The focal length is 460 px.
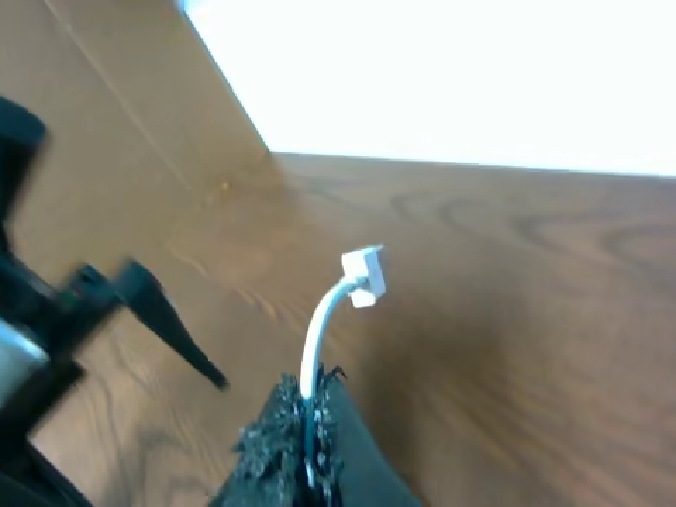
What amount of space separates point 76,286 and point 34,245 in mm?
761

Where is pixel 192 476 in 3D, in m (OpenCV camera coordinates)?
(-0.155, 0.237, 0.470)

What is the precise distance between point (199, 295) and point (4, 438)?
532 mm

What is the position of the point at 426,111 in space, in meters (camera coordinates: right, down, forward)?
(0.125, -0.205, 0.673)

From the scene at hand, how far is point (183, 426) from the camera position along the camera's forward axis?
0.531 metres

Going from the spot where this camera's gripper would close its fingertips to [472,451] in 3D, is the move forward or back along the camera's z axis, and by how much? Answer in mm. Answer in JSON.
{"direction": "forward", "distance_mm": 279}

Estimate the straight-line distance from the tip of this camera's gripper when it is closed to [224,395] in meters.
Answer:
0.483

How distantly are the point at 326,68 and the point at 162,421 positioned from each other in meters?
0.594

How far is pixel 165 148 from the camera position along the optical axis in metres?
0.958

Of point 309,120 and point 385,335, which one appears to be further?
point 309,120

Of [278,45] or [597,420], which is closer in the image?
[597,420]

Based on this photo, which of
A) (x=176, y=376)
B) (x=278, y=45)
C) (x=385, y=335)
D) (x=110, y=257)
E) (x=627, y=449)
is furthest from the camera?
(x=110, y=257)

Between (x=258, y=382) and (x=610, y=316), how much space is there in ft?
1.184

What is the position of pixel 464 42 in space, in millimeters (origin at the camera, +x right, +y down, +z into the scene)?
(147, -249, 552)

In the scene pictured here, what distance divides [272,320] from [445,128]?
1.203ft

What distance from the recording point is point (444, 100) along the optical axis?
2.079 ft

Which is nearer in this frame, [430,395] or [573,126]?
[430,395]

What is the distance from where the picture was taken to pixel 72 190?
85.7 centimetres

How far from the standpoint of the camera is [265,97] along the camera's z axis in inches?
37.82

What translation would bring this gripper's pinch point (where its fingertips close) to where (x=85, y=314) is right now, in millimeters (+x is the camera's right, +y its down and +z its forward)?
(-122, -3, 130)

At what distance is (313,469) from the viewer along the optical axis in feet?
0.212

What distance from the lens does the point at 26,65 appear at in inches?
30.17

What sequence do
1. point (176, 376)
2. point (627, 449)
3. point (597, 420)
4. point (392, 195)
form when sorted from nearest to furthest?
point (627, 449), point (597, 420), point (176, 376), point (392, 195)

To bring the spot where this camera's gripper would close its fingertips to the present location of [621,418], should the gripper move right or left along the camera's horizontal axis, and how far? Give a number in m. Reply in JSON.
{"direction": "right", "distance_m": 0.213}

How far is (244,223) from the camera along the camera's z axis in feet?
2.853

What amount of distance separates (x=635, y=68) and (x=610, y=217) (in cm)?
14.3

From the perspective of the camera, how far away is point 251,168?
3.544 ft
